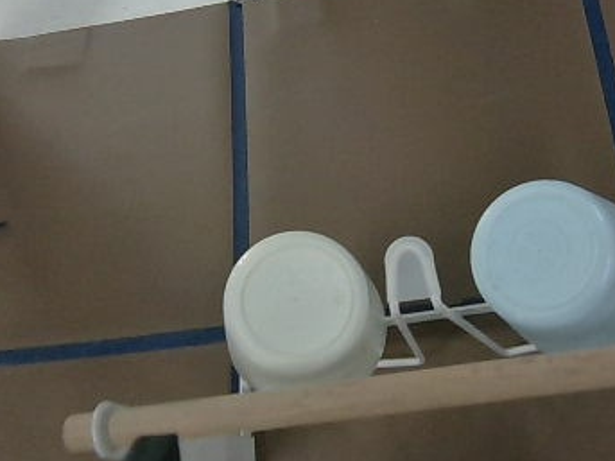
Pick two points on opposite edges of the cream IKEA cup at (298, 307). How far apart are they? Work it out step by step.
True span ≈ 6.1 cm
Edges: (225, 319), (378, 296)
Span in pixels = √((378 - 225)² + (319 - 296)²) = 155 px
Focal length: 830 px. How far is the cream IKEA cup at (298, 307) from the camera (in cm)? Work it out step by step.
Distance from the camera = focal length · true span / span in pixels = 830 · 6.1 / 155 = 32.7 cm
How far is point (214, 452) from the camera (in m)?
0.40
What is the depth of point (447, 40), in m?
0.54
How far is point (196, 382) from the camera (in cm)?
48.4
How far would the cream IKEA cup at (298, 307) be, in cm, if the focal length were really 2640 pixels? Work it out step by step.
Distance from the camera = focal length · true span / span in pixels = 2640 · 6.1 / 155 = 103.9 cm
